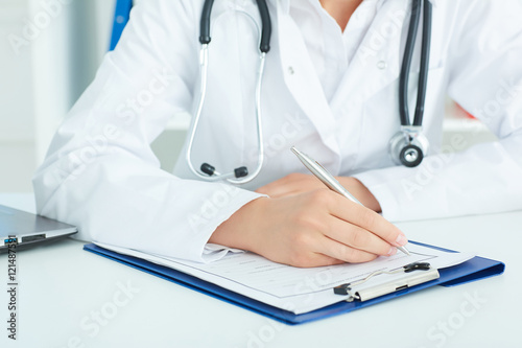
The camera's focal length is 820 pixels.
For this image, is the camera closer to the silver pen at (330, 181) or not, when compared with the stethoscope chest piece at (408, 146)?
Yes.
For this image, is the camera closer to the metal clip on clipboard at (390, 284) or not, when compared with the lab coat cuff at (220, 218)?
Yes.
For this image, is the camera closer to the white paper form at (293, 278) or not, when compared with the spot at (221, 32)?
Yes.
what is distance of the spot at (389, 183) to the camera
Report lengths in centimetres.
88.3 cm.
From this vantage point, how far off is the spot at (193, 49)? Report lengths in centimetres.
98.7 cm.
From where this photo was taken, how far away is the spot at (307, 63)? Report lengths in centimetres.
94.3 cm.
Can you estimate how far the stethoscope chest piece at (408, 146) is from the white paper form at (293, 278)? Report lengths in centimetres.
36.4 cm.
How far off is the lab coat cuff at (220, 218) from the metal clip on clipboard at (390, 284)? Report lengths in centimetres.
18.1 cm.
